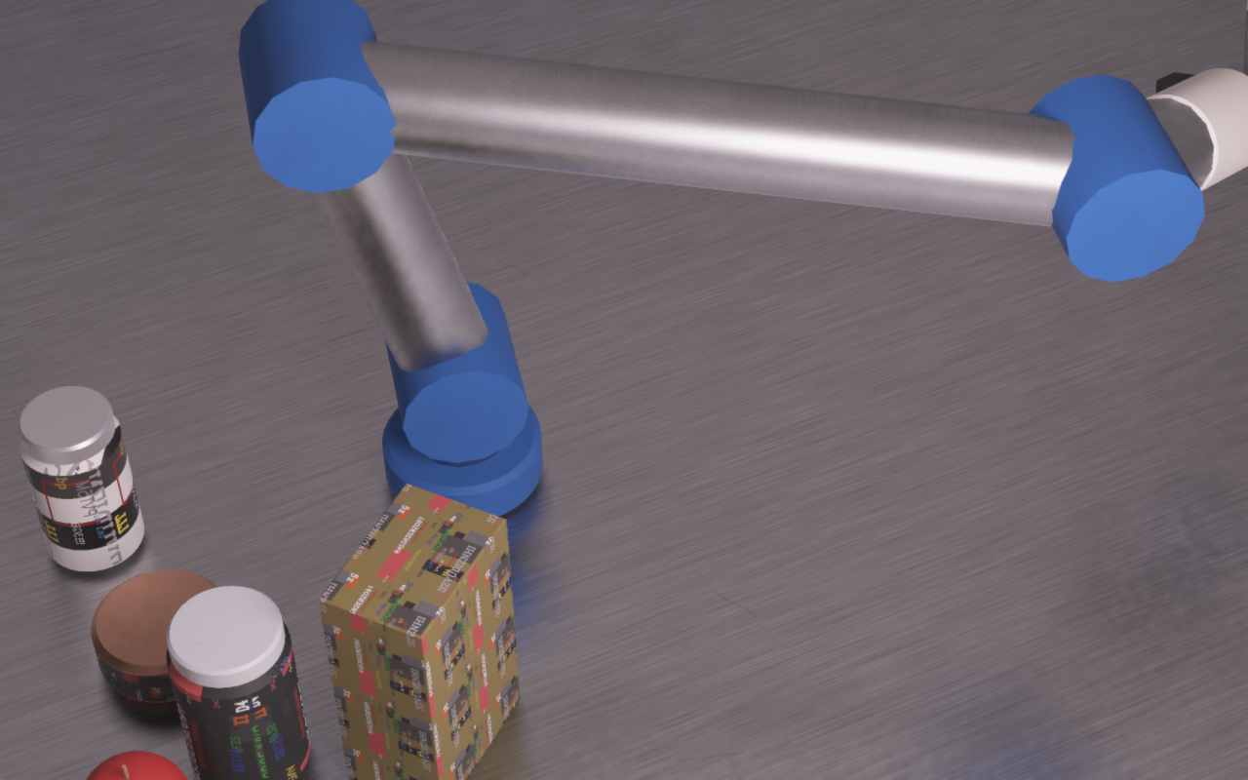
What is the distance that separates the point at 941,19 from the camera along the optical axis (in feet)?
6.381

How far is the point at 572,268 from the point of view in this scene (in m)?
1.734

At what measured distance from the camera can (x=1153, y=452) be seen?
159.2cm

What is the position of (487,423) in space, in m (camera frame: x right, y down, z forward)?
(-0.087, 0.021, 1.504)

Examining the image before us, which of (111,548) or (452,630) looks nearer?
(452,630)

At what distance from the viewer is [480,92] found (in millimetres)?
1318

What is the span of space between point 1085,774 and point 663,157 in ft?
1.467

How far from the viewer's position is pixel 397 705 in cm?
133.3

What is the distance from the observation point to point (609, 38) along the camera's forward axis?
193.4cm

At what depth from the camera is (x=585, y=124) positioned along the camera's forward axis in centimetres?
131.8

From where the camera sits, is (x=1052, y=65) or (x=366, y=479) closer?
(x=366, y=479)

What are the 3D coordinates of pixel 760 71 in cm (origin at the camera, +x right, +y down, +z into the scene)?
(10.9, -25.6, 189.9)

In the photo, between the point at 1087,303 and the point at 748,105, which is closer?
the point at 748,105

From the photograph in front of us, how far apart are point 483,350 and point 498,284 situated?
24.1cm

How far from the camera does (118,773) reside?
134.3 cm

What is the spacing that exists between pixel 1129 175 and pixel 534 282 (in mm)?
557

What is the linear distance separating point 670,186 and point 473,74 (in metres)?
0.492
